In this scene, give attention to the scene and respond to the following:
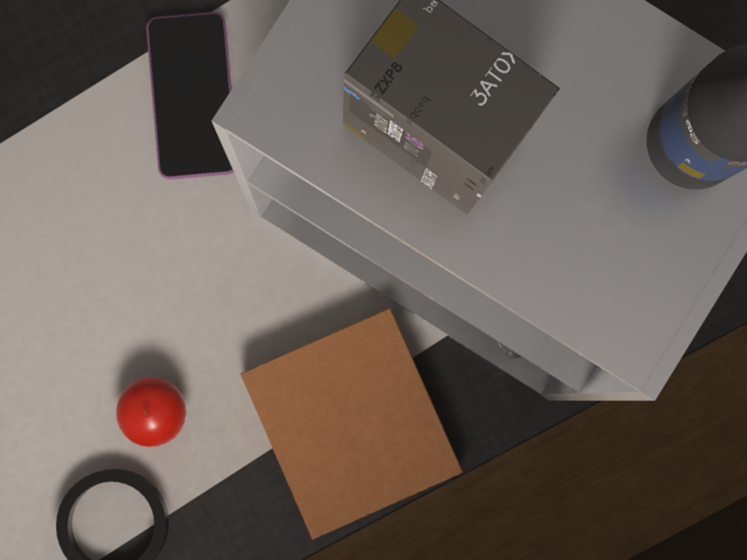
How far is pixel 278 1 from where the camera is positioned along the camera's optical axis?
1477 millimetres

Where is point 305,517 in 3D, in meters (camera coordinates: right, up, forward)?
(-0.060, -0.208, 1.401)

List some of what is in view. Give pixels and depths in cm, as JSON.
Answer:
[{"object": "phone", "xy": [188, 92], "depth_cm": 146.0}, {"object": "box", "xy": [443, 99], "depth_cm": 83.2}]

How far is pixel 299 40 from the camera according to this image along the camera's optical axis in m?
0.987

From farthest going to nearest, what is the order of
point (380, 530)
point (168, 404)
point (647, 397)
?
point (380, 530), point (168, 404), point (647, 397)

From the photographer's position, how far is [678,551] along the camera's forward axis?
2.006m

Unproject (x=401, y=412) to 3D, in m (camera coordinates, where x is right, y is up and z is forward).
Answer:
(0.025, -0.117, 1.410)

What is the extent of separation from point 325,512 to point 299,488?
3.0 cm

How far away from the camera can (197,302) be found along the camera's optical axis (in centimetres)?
145.4

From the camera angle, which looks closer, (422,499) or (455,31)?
(455,31)

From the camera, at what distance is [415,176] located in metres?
0.977

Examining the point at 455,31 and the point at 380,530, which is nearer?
the point at 455,31

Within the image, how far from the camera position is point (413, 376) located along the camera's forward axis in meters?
1.413

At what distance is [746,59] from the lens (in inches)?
32.28

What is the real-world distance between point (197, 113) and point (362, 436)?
0.331 metres

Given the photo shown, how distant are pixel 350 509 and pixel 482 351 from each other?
0.187 meters

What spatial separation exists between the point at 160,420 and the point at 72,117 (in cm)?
29.5

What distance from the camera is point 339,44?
0.987 m
